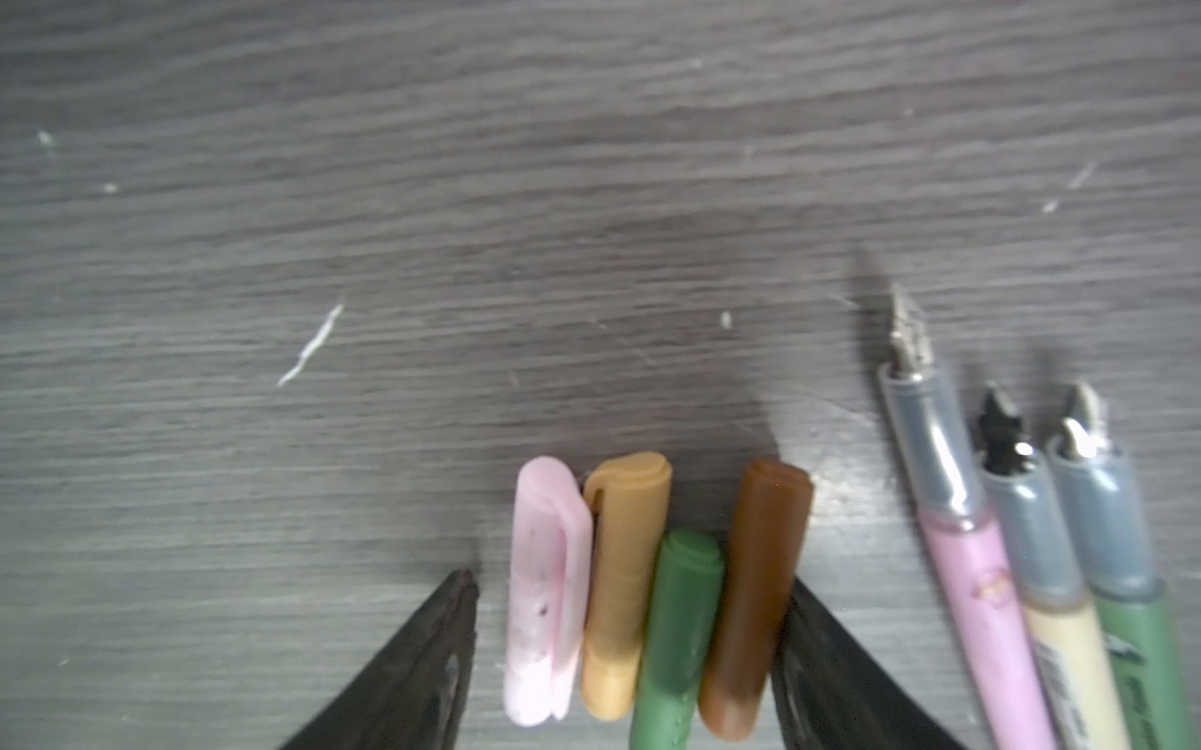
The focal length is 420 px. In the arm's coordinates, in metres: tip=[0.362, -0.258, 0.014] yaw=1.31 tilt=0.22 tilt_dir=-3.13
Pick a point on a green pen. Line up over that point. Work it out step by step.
Green pen: pixel (690, 571)
Where the gripper would land: (612, 600)
Offset right in the image ≈ 0.016 m
Offset up in the image ≈ 0.018 m
Image right, in the arm's axes = (cos(yaw), sin(yaw)) = (cos(1.31), sin(1.31)) = (0.258, 0.966)
Image up, in the arm's axes = (-sin(yaw), cos(yaw)) = (-0.966, 0.258)
Move = offset right × image right + offset up × image up = 0.016 × (0.258, 0.966) + 0.018 × (-0.966, 0.258) = (-0.013, 0.020) m
New position = tip + move = (0.362, -0.258) + (-0.013, 0.020) = (0.349, -0.238) m
Length of the move = √((-0.013)² + 0.020²) = 0.024 m
Lined up before the move (within 0.02 m)? 0.024 ≥ 0.02, so no
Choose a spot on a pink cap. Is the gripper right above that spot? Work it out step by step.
Pink cap: pixel (552, 519)
Where the gripper would land: (612, 600)
Offset right in the image ≈ -0.011 m
Offset up in the image ≈ 0.024 m
Image right, in the arm's axes = (cos(yaw), sin(yaw)) = (cos(1.31), sin(1.31)) = (0.258, 0.966)
Image up, in the arm's axes = (-sin(yaw), cos(yaw)) = (-0.966, 0.258)
Move = offset right × image right + offset up × image up = -0.011 × (0.258, 0.966) + 0.024 × (-0.966, 0.258) = (-0.026, -0.004) m
New position = tip + move = (0.362, -0.258) + (-0.026, -0.004) = (0.336, -0.262) m
Length of the move = √((-0.026)² + (-0.004)²) = 0.026 m
Lined up (within 0.02 m)? 0.026 ≥ 0.02, so no
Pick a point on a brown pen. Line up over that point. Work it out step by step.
Brown pen: pixel (777, 488)
Where the gripper would land: (612, 600)
Offset right in the image ≈ 0.030 m
Offset up in the image ≈ 0.034 m
Image right, in the arm's axes = (cos(yaw), sin(yaw)) = (cos(1.31), sin(1.31)) = (0.258, 0.966)
Image up, in the arm's axes = (-sin(yaw), cos(yaw)) = (-0.966, 0.258)
Move = offset right × image right + offset up × image up = 0.030 × (0.258, 0.966) + 0.034 × (-0.966, 0.258) = (-0.025, 0.038) m
New position = tip + move = (0.362, -0.258) + (-0.025, 0.038) = (0.337, -0.220) m
Length of the move = √((-0.025)² + 0.038²) = 0.045 m
Lined up before the move (within 0.02 m)? 0.045 ≥ 0.02, so no
